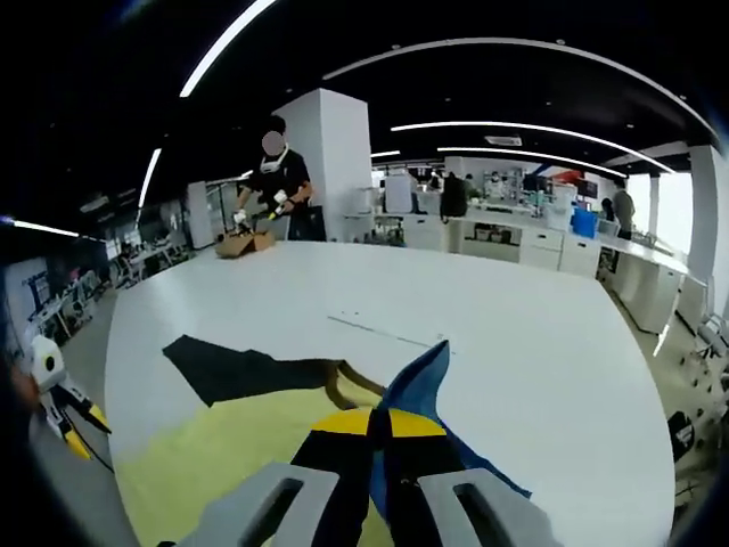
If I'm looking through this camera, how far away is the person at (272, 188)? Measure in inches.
approximately 55.7 inches
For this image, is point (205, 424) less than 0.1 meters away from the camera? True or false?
false
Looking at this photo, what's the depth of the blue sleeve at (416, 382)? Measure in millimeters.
approximately 133 millimeters
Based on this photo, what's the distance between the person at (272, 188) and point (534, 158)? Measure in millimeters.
approximately 6166 millimeters
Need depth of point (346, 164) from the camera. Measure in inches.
approximately 110.6 inches
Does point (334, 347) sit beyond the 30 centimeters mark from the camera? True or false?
true
